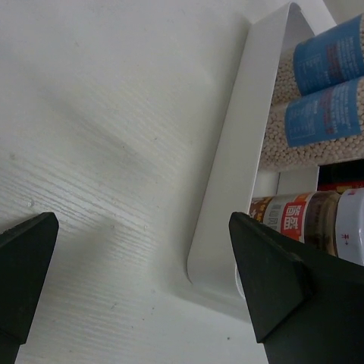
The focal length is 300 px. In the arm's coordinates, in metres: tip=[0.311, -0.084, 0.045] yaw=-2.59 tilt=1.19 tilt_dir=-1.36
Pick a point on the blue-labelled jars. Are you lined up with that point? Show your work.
Blue-labelled jars: at (327, 83)
Spot straight below the gripper: (106, 222)
Gap right in the image ≈ 0.158 m
Gap up in the image ≈ 0.113 m
Image right, in the arm's axes = (cos(yaw), sin(yaw)) = (cos(-2.59), sin(-2.59)) = (-0.852, -0.524)
Image up, in the arm's axes = (-sin(yaw), cos(yaw)) = (0.524, -0.852)
Move = gap right × image right + gap up × image up = 0.158 × (-0.852, -0.524) + 0.113 × (0.524, -0.852) = (-0.075, -0.179) m
Goal = tip + move = (0.311, -0.084) + (-0.075, -0.179) = (0.236, -0.263) m
Length of the move = √((-0.075)² + (-0.179)²) = 0.194 m
Lined up (within 0.02 m)? 0.194 ≥ 0.02, so no
